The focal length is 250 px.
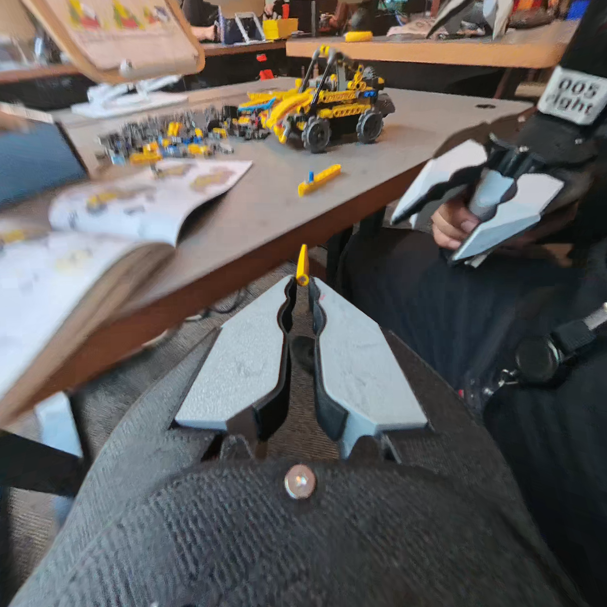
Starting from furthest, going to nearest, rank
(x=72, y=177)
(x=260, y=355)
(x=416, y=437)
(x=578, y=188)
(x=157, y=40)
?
1. (x=157, y=40)
2. (x=72, y=177)
3. (x=578, y=188)
4. (x=260, y=355)
5. (x=416, y=437)

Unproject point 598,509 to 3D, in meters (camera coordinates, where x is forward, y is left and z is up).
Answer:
(0.118, -0.137, -0.095)

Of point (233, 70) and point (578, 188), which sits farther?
point (233, 70)

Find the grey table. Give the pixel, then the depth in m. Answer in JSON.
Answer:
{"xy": [262, 210], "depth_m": 0.242}

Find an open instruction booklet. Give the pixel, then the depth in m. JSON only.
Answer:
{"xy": [144, 197], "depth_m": 0.240}

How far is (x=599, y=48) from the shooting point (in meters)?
0.162

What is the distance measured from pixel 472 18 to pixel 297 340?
0.965 metres

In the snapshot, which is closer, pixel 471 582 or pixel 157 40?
pixel 471 582

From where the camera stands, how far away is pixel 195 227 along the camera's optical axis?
22.4cm

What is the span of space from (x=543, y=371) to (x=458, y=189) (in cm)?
14.7

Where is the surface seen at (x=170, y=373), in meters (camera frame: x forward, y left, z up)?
(0.077, 0.040, -0.021)

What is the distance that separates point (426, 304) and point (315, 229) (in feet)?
0.443

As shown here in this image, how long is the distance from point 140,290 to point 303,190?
172 millimetres

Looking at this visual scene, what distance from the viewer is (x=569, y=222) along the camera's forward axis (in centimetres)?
22.2

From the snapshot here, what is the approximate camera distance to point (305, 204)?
0.247m

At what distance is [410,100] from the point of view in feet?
1.787

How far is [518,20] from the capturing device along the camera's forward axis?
737 millimetres

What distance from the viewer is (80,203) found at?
22.7 cm

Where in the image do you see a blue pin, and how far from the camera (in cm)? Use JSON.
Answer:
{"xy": [311, 176], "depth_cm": 26.3}

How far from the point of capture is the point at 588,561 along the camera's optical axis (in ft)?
0.380
